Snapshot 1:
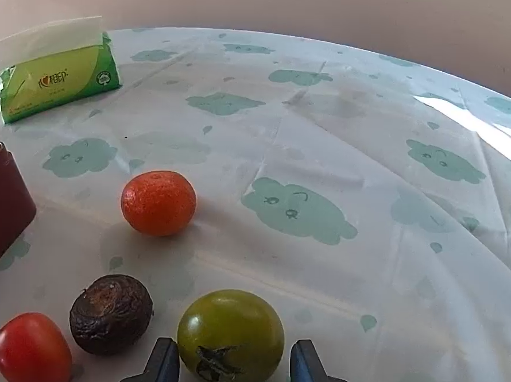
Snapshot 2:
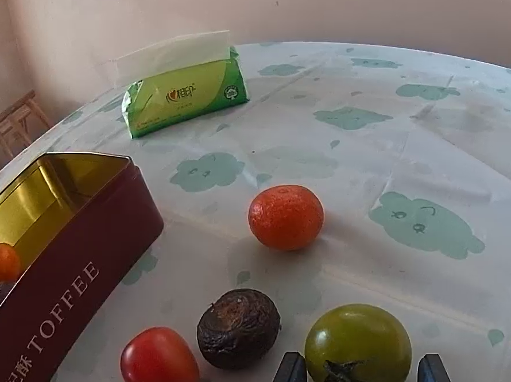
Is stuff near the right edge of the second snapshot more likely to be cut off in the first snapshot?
no

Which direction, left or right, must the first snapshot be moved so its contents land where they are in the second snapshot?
right

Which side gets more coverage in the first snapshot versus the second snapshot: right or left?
right

